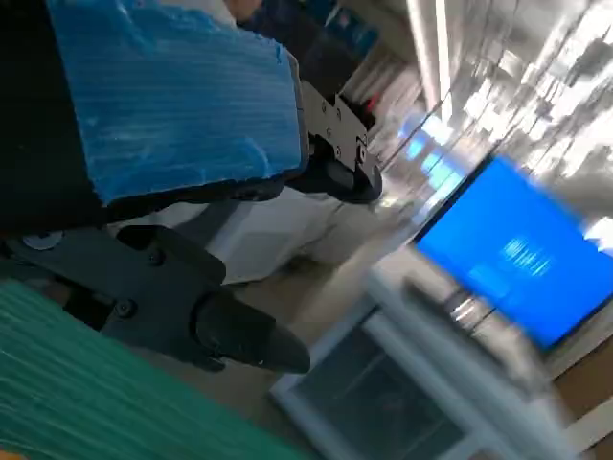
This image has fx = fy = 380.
Estimate depth: the surface at [187, 433].
roughly 33.3 centimeters

Estimate depth: the surface at [47, 423].
roughly 27.2 centimeters

Estimate depth: the surface at [192, 445].
roughly 32.8 centimeters

